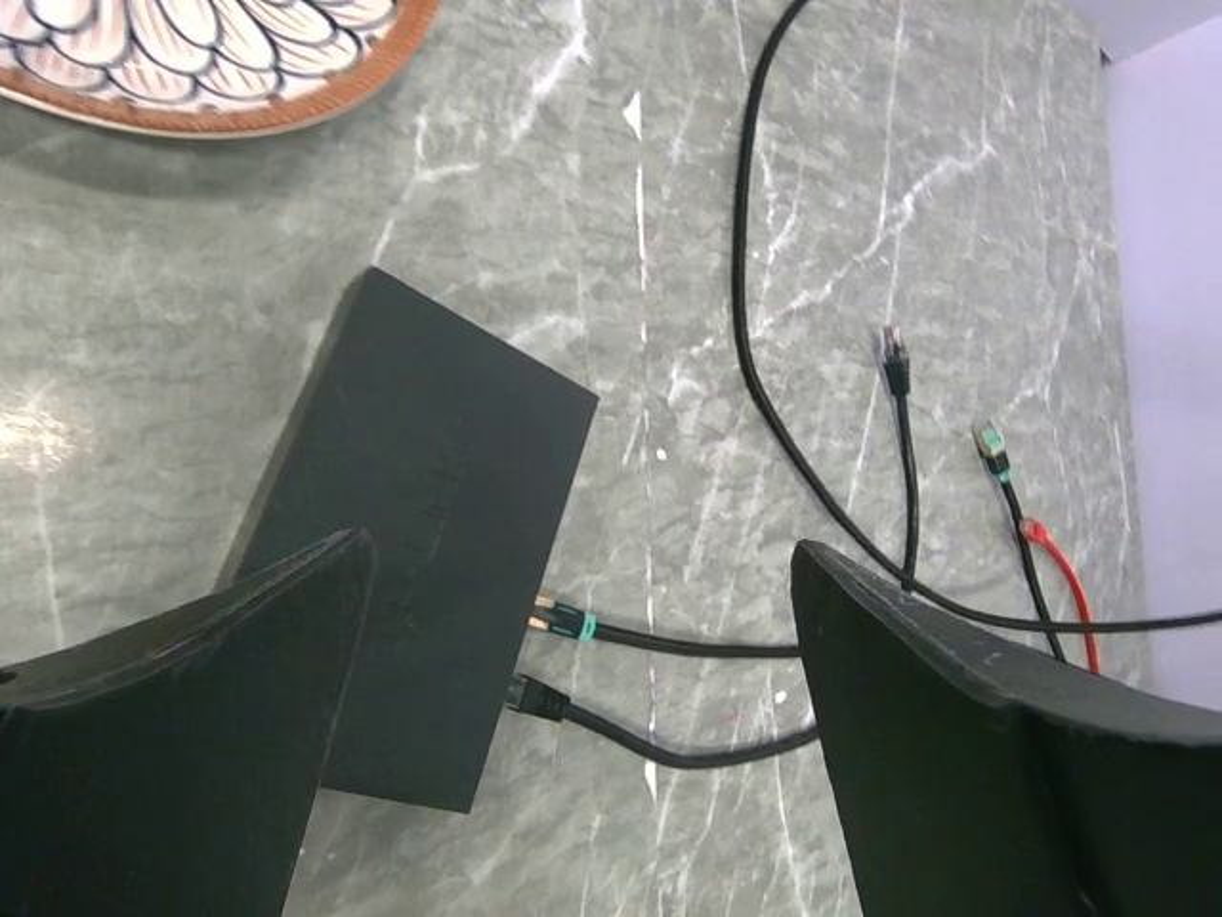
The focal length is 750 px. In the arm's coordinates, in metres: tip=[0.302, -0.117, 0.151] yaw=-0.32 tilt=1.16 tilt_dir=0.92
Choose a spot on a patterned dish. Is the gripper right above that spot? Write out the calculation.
Patterned dish: pixel (176, 67)
Spot straight below the gripper: (351, 565)
Error right in the image ≈ -0.071 m
Error up in the image ≈ 0.148 m
Image right, in the arm's axes = (cos(yaw), sin(yaw)) = (cos(-0.32), sin(-0.32)) = (0.949, -0.315)
Image up, in the arm's axes = (-sin(yaw), cos(yaw)) = (0.315, 0.949)
Move = error right × image right + error up × image up = -0.071 × (0.949, -0.315) + 0.148 × (0.315, 0.949) = (-0.021, 0.163) m
Goal = tip + move = (0.302, -0.117) + (-0.021, 0.163) = (0.281, 0.046) m
Length of the move = √((-0.021)² + 0.163²) = 0.164 m
Lined up (within 0.02 m)? 0.164 ≥ 0.02, so no
